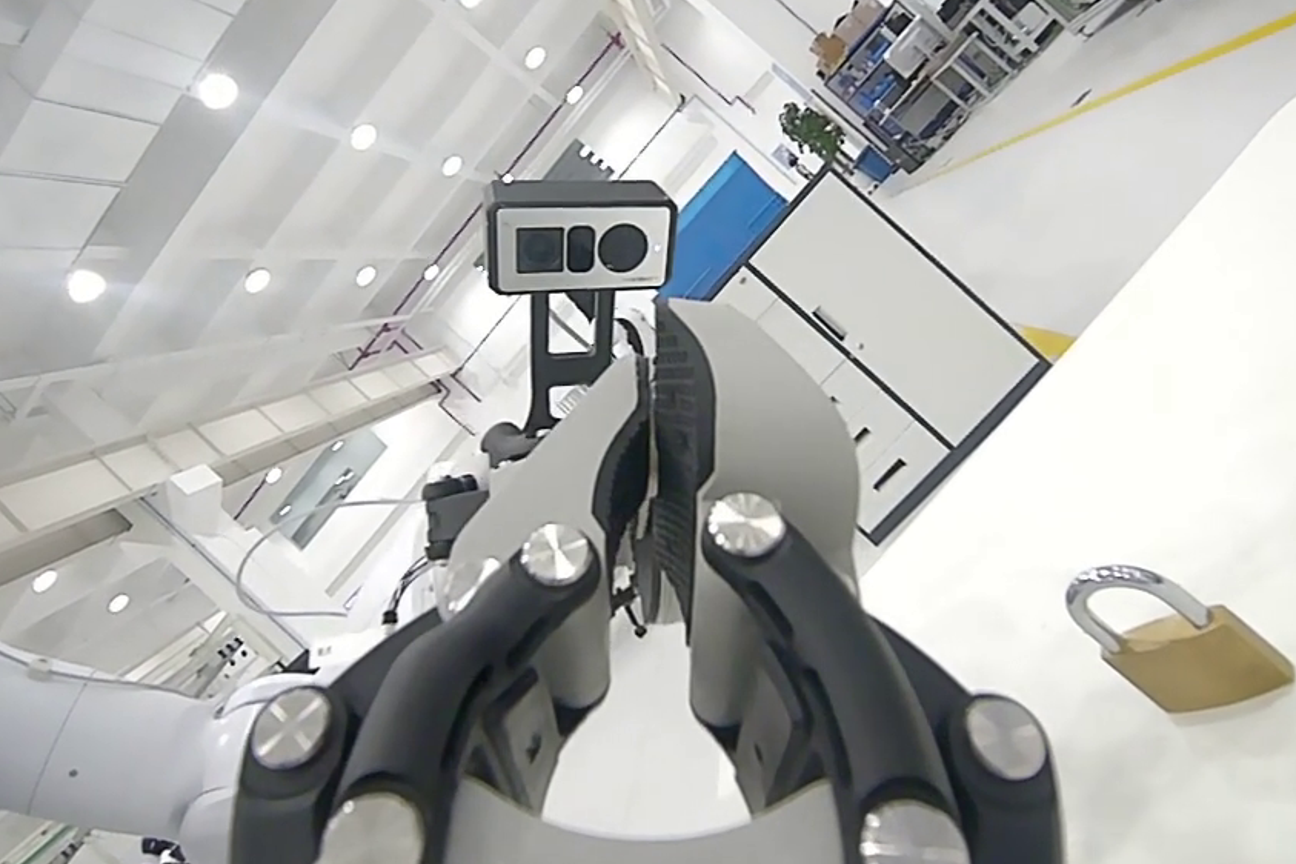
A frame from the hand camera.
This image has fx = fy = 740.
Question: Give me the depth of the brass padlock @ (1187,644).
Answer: 8.9 inches.

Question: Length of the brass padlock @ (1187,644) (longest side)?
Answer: 2.6 inches.

